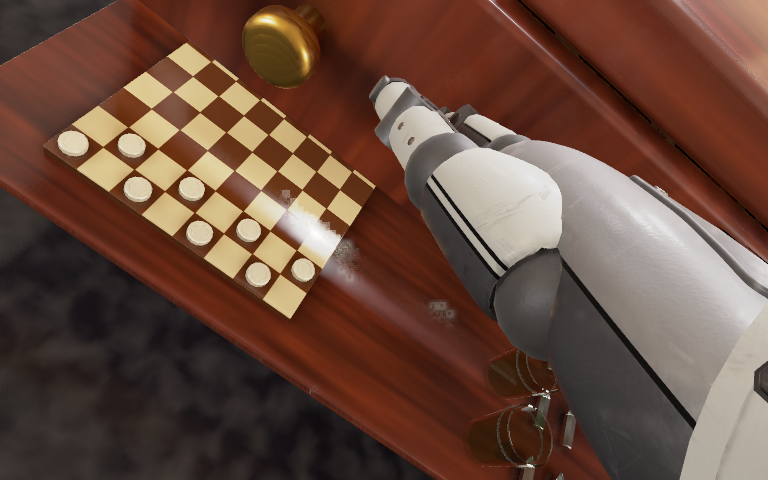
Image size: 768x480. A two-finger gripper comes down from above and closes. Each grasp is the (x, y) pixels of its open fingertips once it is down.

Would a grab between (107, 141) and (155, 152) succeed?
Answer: Yes

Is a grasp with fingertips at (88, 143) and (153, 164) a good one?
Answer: No

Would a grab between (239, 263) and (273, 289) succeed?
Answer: Yes

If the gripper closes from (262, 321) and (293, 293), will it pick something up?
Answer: No

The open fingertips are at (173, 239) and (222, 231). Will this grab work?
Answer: Yes

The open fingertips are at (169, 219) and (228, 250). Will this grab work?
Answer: Yes

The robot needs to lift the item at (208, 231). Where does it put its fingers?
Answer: [[177, 225], [220, 244]]

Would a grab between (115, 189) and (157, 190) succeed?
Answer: Yes

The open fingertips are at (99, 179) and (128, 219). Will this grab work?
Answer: No

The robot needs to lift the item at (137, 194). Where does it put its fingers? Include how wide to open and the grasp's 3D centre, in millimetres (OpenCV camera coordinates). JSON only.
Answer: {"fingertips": [[112, 185], [161, 196]], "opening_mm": 49, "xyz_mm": [-271, -54, 554]}

